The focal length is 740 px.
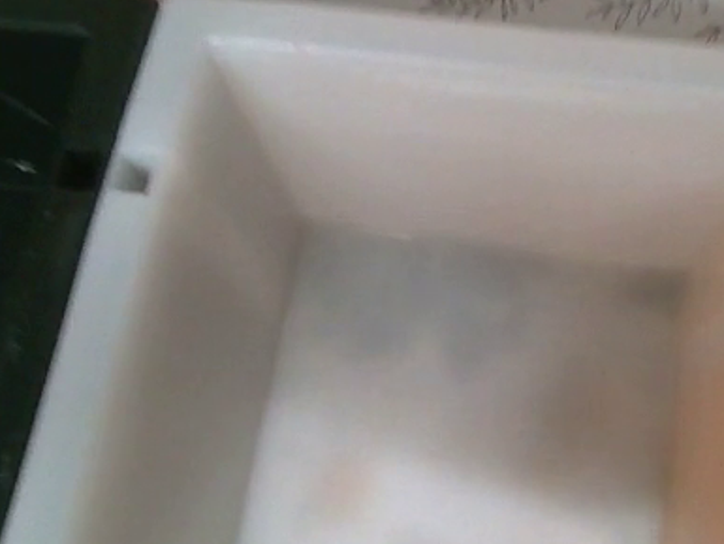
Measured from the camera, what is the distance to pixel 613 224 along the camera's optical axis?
0.534 feet

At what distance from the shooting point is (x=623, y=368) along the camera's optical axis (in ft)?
0.57

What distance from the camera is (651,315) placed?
0.17 metres

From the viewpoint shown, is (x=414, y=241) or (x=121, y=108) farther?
(x=414, y=241)

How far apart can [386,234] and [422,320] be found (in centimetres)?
2.5

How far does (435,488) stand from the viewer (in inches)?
6.71

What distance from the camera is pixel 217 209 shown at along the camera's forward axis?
0.14 meters

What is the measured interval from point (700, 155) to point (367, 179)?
0.07m

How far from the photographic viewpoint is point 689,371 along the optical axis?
0.16 meters

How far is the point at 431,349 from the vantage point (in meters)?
0.18

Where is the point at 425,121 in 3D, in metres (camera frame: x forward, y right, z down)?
(0.138, 0.012, -0.028)

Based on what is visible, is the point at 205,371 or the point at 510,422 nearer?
the point at 205,371

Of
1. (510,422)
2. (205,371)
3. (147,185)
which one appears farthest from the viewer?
(510,422)

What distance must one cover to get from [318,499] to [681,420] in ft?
0.29

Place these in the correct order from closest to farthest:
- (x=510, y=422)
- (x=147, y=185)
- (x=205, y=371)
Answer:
(x=147, y=185) < (x=205, y=371) < (x=510, y=422)

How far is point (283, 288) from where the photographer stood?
0.594 ft

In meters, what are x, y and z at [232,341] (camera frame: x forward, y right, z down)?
(0.153, -0.026, 0.014)

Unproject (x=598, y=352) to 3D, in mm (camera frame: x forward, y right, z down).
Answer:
(175, 58, 20)

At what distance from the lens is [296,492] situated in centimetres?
17.4

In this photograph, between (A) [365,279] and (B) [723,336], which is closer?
(B) [723,336]

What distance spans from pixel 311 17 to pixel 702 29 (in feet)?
0.43

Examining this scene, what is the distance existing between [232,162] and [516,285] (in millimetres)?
80

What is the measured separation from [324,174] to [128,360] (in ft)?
0.22
